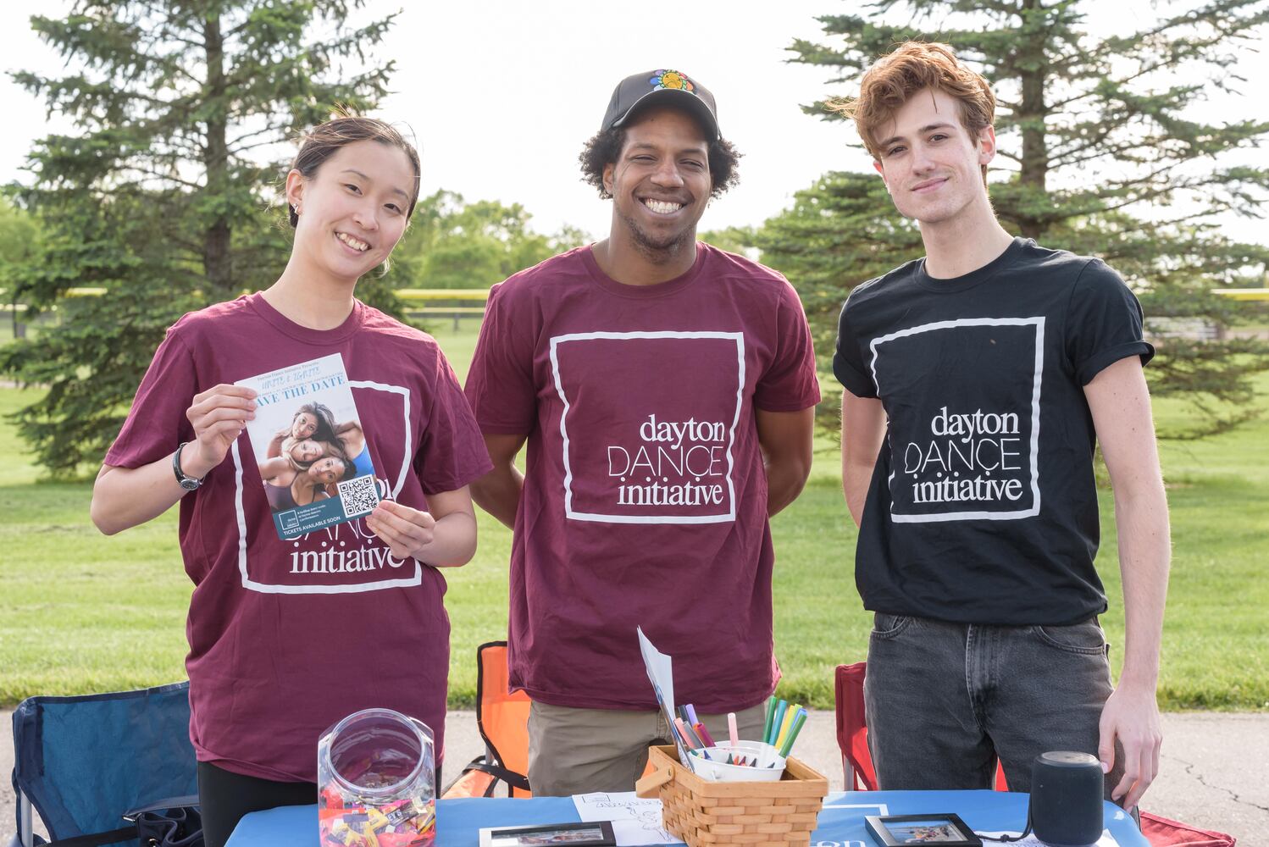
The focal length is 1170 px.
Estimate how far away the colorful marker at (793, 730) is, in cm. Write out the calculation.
Opposite edges: (804, 708), (783, 757)
Real size across the view ≈ 9.0 cm
Apparent size = √((804 - 783)² + (757 - 708)²) = 53 px
Depth = focal length × real size / apparent size = 1170 × 9.0 / 53 = 198.7 cm
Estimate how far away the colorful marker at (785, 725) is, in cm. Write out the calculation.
Opposite edges: (799, 705), (777, 748)
Real size across the view ≈ 8.5 cm
Apparent size = √((799 - 777)² + (748 - 705)²) = 48 px
Depth = focal length × real size / apparent size = 1170 × 8.5 / 48 = 207.2 cm
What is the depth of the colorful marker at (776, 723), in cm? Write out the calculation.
Opposite edges: (781, 699), (766, 743)
Real size across the view ≈ 8.2 cm
Apparent size = √((781 - 766)² + (743 - 699)²) = 46 px
Depth = focal length × real size / apparent size = 1170 × 8.2 / 46 = 208.6 cm
